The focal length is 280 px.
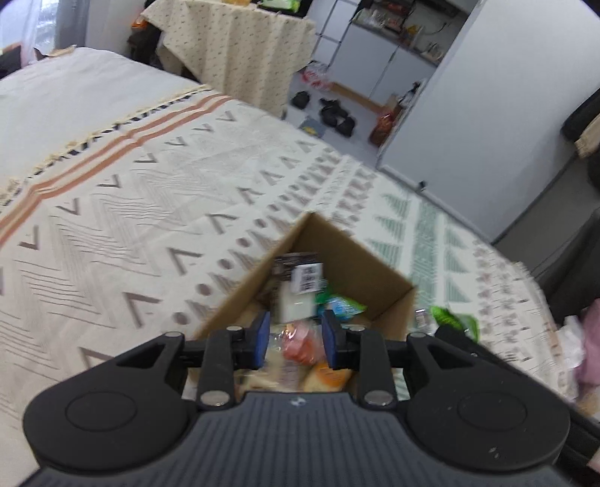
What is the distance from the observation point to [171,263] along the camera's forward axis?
30.8 cm

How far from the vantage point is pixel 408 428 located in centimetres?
4.9

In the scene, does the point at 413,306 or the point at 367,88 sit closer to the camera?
the point at 413,306

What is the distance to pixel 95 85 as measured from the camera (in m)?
0.498

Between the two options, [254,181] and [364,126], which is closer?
[254,181]

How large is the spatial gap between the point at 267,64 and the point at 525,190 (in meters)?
1.539

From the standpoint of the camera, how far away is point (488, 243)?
5.022 feet

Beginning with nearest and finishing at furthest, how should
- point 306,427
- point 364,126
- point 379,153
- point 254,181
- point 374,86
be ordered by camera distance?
point 306,427
point 254,181
point 379,153
point 364,126
point 374,86

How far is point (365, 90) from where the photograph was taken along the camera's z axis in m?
2.276

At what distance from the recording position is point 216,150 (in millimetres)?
489

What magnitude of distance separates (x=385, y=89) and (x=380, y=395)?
272.3 centimetres

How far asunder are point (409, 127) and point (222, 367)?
5.285 ft

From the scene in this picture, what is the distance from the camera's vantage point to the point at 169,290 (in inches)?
11.29

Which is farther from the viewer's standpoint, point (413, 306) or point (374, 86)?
point (374, 86)

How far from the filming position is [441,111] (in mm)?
1214

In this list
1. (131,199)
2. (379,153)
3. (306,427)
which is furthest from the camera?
(379,153)

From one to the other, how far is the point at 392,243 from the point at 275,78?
25.85 inches

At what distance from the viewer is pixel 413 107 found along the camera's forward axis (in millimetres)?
1295

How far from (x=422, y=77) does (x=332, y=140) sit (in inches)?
50.00

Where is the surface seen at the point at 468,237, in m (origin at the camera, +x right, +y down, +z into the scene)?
(0.427, -0.029, 0.605)

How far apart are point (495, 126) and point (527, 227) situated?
0.613 m

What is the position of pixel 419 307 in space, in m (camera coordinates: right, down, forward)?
(0.196, 0.094, 0.411)

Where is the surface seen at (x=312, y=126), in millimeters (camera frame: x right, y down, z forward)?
(95, -794, 1674)
